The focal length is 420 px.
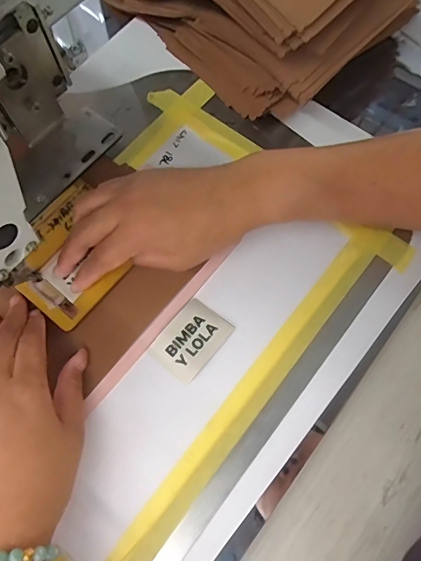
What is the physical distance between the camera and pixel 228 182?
0.30 m

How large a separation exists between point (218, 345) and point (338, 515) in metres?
0.14

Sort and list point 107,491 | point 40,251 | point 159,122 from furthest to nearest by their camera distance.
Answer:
1. point 159,122
2. point 40,251
3. point 107,491

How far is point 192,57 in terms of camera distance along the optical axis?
15.93 inches

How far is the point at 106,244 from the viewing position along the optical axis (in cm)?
30.2

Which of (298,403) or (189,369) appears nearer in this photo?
(189,369)

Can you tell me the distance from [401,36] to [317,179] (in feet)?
0.94

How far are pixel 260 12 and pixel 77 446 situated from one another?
0.34 m

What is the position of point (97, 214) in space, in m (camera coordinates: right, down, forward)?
(-0.082, -0.048, 0.305)

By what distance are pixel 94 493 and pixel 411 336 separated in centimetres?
26.7

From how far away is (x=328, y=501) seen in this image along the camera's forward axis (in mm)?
297

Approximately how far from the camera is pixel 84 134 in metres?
0.38

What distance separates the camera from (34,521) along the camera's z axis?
0.770 ft

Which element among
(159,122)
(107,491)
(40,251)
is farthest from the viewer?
(159,122)

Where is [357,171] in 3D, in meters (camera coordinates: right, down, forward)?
(0.101, -0.075, 0.290)

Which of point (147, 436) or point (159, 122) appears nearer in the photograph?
point (147, 436)

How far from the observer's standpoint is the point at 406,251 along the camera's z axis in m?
0.34

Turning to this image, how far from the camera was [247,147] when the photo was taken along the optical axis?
38.6 cm

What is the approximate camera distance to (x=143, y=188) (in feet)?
0.99

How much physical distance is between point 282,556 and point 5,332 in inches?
9.67

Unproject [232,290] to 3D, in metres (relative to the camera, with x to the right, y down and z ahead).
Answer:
(0.018, 0.008, 0.340)

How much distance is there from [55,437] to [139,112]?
299mm
